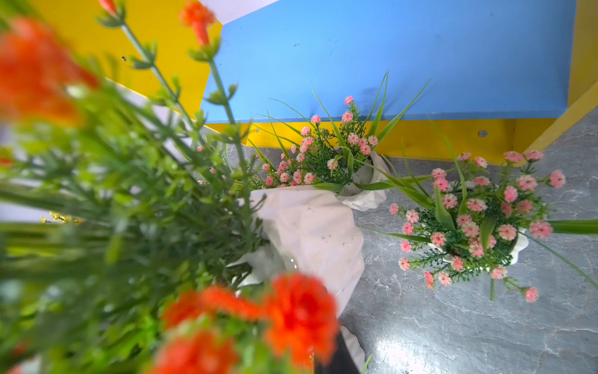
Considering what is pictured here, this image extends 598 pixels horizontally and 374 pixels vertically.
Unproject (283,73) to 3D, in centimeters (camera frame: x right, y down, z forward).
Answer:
(-2.4, -14.4, 30.0)

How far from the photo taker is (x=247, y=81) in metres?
0.34

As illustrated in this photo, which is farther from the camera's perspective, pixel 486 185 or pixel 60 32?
pixel 60 32

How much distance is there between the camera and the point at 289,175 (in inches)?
9.36

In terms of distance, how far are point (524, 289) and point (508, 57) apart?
0.538 ft

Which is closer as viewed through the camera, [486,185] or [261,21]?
[486,185]

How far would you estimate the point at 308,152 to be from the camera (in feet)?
0.74

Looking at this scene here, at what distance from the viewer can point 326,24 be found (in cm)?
27.4

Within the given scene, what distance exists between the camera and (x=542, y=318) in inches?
8.91

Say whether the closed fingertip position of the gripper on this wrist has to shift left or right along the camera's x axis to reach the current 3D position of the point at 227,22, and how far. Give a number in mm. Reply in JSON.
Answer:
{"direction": "left", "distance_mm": 146}

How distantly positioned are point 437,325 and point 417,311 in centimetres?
2.5

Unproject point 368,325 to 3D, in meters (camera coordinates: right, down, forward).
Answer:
(0.101, 0.200, 0.311)

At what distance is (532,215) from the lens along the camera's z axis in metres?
0.15

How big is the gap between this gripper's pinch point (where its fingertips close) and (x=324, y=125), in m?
0.19

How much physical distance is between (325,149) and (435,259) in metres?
0.14

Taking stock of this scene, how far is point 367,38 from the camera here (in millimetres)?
237

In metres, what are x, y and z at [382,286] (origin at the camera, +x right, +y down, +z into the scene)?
(0.122, 0.145, 0.312)

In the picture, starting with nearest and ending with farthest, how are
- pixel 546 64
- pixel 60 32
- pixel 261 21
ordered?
1. pixel 546 64
2. pixel 60 32
3. pixel 261 21

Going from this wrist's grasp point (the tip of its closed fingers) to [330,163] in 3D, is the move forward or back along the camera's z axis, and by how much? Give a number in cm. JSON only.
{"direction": "forward", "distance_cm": 11.3}

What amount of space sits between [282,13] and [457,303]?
0.45m

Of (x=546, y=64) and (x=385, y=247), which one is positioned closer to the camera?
(x=546, y=64)

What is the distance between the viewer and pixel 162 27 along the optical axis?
0.34 metres

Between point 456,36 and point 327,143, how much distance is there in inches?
5.69

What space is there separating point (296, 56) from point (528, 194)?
278 millimetres

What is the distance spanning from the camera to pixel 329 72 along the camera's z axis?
0.842 feet

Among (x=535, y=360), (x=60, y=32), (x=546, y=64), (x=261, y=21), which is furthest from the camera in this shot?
(x=261, y=21)

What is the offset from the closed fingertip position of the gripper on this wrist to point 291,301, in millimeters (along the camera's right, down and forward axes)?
(-2, -30, -57)
